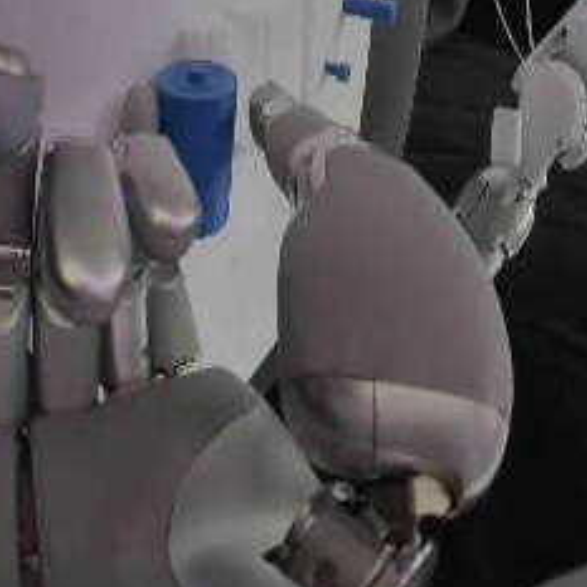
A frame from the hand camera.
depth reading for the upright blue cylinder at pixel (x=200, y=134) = 12 centimetres.
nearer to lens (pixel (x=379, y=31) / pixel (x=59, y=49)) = Pixel (x=59, y=49).
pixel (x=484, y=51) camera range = 221 centimetres.
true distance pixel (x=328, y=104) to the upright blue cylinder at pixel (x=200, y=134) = 20 centimetres.
